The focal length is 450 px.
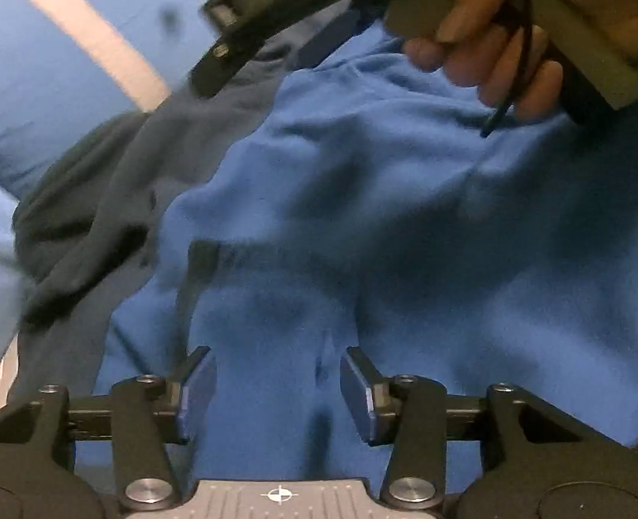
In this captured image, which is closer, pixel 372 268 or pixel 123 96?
pixel 372 268

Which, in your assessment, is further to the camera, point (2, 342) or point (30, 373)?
point (2, 342)

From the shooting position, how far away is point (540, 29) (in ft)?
0.48

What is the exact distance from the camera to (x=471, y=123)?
0.759ft

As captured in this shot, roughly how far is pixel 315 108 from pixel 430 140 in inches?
3.95

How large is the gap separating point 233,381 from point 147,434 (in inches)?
5.08

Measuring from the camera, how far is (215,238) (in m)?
0.26

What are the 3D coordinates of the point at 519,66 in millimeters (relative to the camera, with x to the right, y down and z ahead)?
(83, -78, 154)

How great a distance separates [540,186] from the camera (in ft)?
0.63

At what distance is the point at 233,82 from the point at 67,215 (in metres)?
0.19

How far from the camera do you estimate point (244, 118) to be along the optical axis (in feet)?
1.08

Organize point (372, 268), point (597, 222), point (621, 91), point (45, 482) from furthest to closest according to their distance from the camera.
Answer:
1. point (372, 268)
2. point (597, 222)
3. point (621, 91)
4. point (45, 482)

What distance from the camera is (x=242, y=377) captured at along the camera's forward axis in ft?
0.65

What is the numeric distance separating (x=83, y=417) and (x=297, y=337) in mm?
129

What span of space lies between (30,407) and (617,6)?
228 mm

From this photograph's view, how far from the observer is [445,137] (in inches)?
9.11

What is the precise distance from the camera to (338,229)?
230mm

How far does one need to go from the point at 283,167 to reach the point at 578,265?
185mm

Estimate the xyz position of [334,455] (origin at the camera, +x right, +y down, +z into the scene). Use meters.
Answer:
(0.007, 0.079, 0.164)

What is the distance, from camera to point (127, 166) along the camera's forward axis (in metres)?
0.31

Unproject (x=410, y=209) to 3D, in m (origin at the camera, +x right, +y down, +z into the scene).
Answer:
(0.046, -0.025, 0.218)

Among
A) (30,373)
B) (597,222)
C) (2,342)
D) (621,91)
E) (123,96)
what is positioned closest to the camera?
(621,91)

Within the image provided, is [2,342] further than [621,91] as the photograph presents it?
Yes
